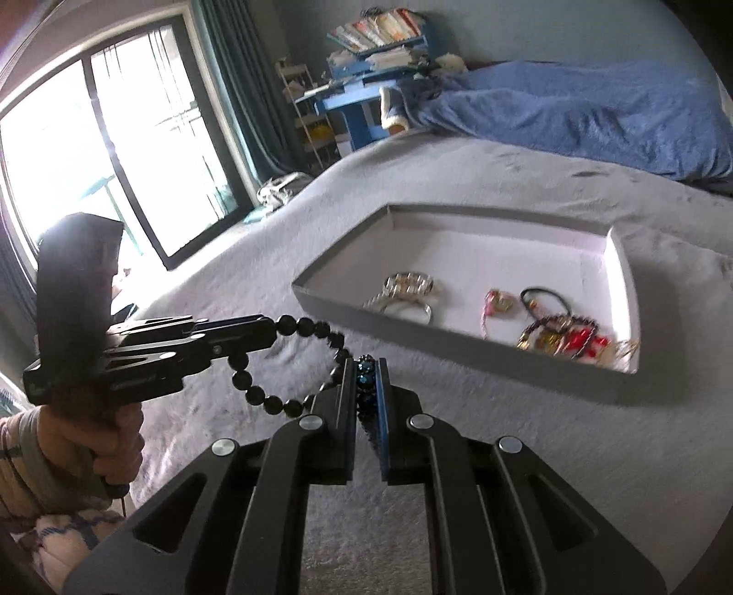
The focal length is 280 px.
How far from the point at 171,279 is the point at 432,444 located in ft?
6.697

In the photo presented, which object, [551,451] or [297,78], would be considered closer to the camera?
[551,451]

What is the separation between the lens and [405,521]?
11.9cm

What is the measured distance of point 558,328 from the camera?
178mm

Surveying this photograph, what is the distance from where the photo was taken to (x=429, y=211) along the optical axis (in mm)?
339

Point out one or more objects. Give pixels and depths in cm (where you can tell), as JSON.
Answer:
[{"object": "blue bead bracelet", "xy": [367, 380]}, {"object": "tray", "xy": [458, 353], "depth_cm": 18.5}, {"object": "pearl bracelet", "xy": [408, 286]}]

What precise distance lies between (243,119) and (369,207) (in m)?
1.755

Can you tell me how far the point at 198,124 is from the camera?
1.521 meters

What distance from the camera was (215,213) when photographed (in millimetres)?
1925

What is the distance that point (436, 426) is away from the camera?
0.247 ft

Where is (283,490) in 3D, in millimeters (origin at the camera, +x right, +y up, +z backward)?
(-18, -44, -53)

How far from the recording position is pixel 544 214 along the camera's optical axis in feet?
0.825

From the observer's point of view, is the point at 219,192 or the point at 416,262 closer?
the point at 416,262

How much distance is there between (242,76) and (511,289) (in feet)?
7.203

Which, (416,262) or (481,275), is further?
(416,262)

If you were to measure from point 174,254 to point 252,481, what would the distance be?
2.188 m

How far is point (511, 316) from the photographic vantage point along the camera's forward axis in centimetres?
21.1

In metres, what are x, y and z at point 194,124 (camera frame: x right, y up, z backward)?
(-1.244, 1.298, -1.500)
